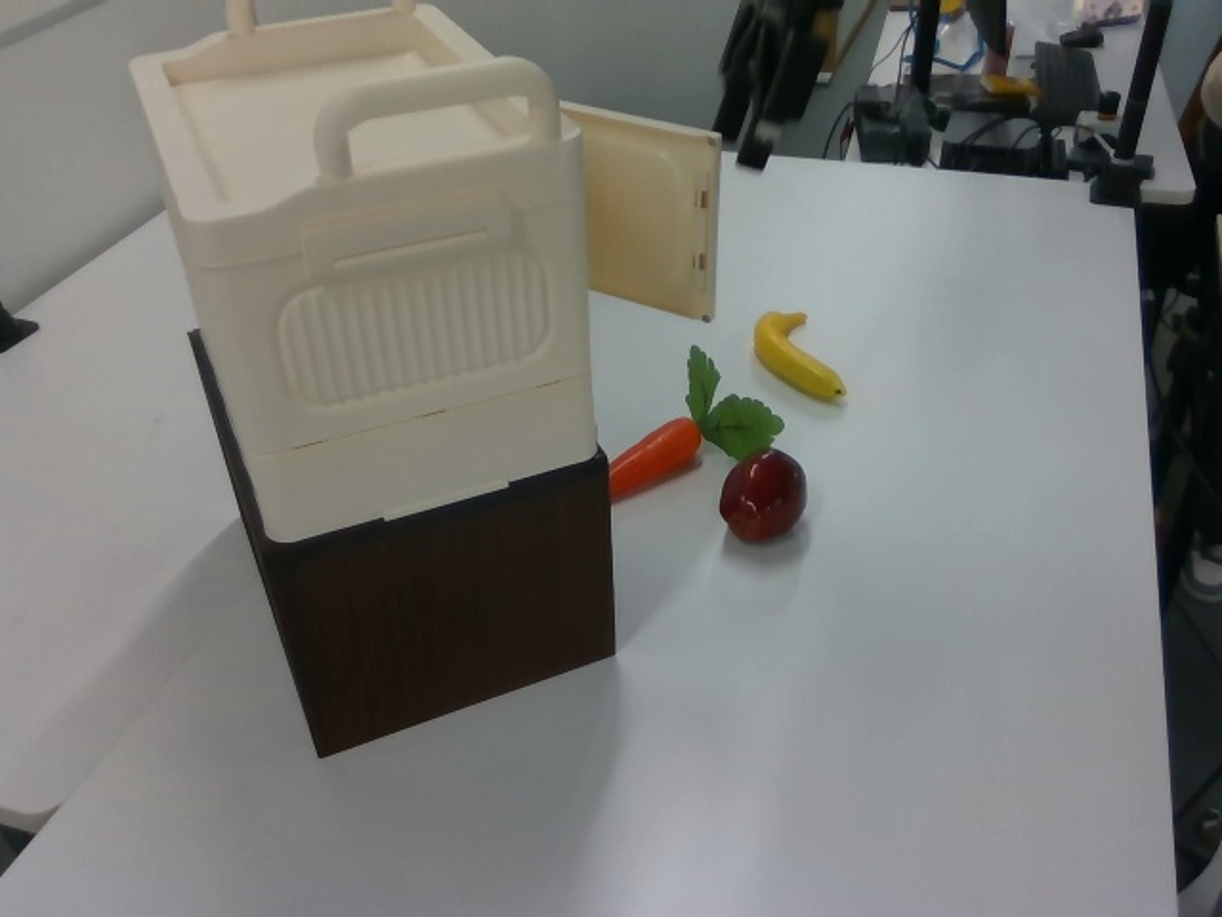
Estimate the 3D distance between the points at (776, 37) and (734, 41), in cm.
8.9
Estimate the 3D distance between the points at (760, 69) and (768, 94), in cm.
1.9
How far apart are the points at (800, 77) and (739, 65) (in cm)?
10.1
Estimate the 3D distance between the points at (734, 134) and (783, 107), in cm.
11.7
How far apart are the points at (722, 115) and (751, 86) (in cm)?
3.1
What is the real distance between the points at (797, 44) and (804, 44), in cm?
0.6
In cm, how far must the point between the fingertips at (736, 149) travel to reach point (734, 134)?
3.9
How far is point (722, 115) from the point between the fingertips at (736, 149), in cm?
4.2
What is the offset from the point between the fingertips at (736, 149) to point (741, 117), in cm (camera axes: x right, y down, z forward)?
0.7, -3.3, 2.7
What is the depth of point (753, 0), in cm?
90.6
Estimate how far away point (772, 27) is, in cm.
84.1
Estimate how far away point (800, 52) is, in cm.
80.3
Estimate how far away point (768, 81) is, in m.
0.838
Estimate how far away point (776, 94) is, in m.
0.815
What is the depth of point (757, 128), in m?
0.851
